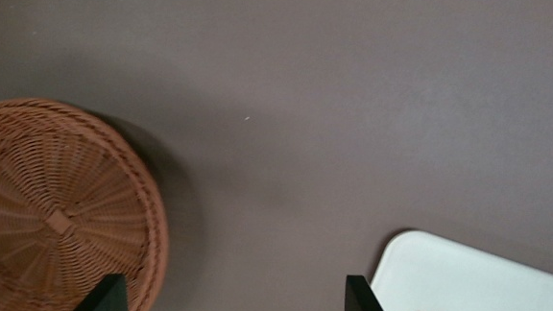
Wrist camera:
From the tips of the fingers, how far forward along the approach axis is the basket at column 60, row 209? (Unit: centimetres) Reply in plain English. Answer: Counting only the direction the gripper points, the basket is ahead of the jaw tips by 27.5 cm.
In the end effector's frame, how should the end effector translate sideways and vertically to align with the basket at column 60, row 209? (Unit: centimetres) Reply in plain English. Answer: To line the gripper up with the basket at column 60, row 209 in its own frame, it should move 23.3 cm to the left and 5.4 cm down.
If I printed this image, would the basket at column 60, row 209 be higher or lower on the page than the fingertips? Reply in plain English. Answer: In the image, the basket at column 60, row 209 appears higher than the fingertips.
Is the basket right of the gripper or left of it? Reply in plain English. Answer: For alignment with the basket, the direction of travel is left.
